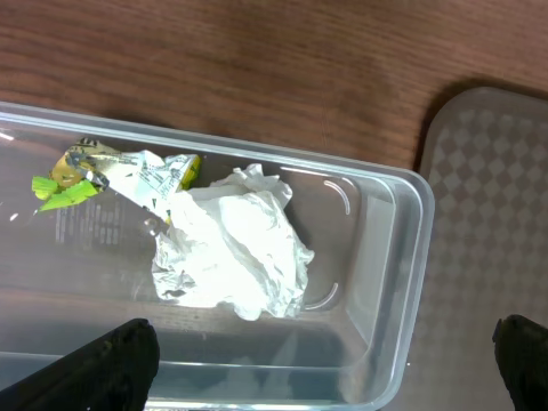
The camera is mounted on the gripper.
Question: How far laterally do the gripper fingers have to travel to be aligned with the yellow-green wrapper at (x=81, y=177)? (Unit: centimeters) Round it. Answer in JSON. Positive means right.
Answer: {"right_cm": -14}

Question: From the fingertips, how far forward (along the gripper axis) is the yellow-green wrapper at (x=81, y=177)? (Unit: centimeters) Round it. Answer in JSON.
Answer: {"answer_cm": 12}

